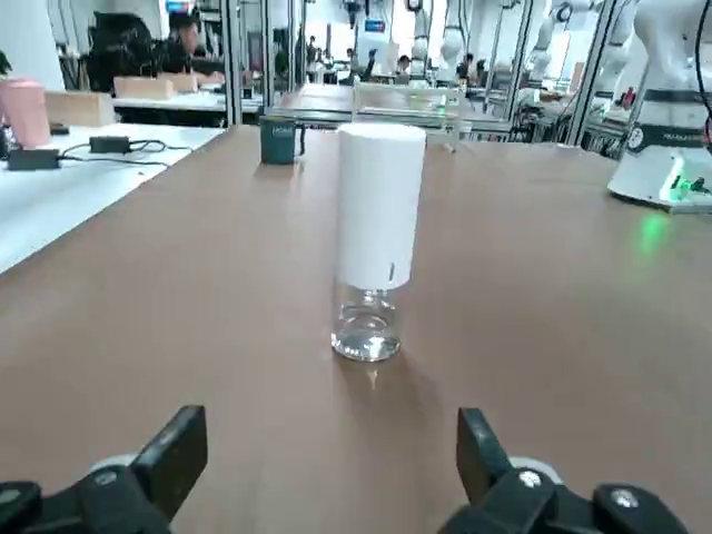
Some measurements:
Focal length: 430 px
Gripper aimed at the bottle seen at (379, 155), within 2 inches?
[1] Yes [2] No
[2]
Still short of the bottle seen at (379, 155) after the jaws advance 10 inches straight ahead?
[1] Yes [2] No
[2]
